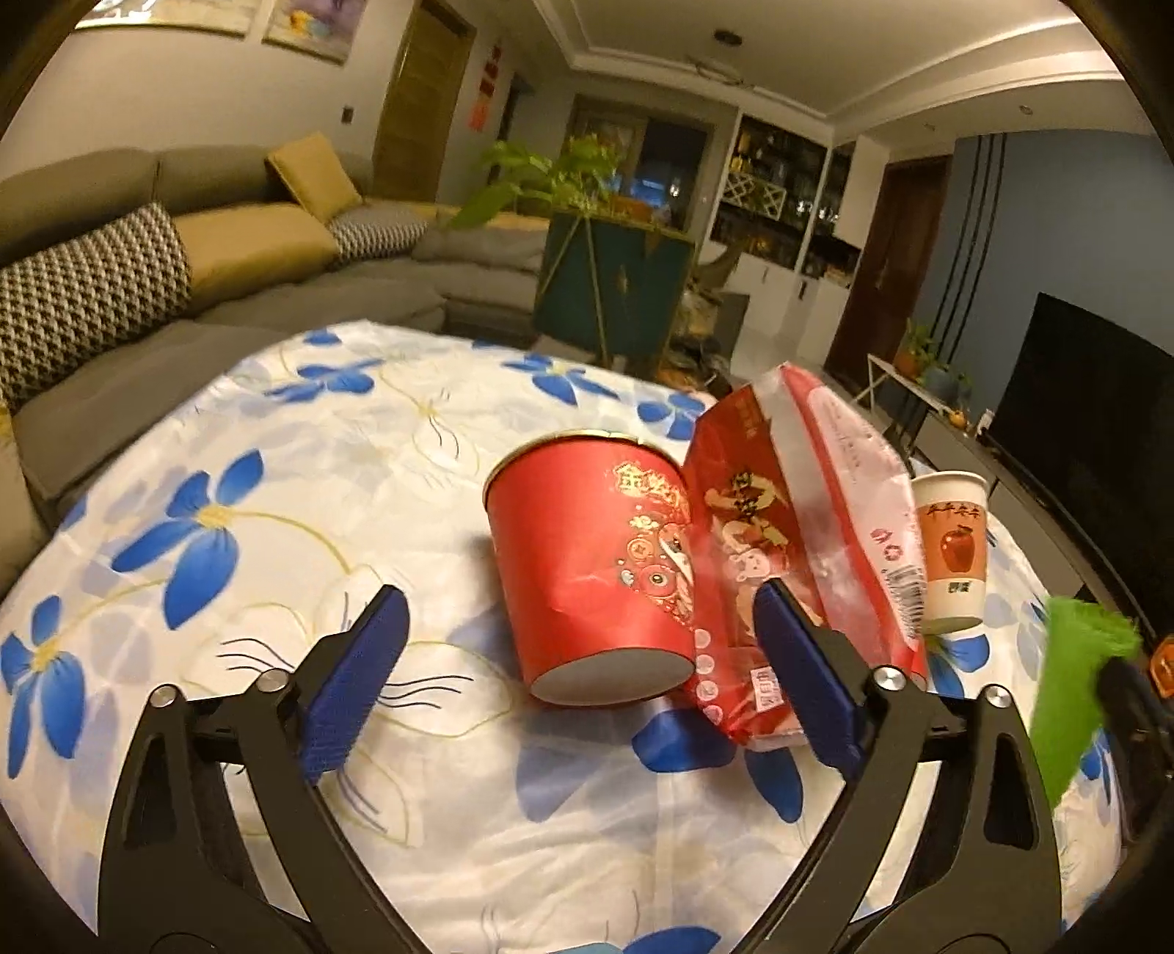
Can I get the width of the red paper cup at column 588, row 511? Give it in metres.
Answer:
approx. 0.060 m
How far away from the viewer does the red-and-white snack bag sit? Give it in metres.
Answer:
approx. 0.163 m
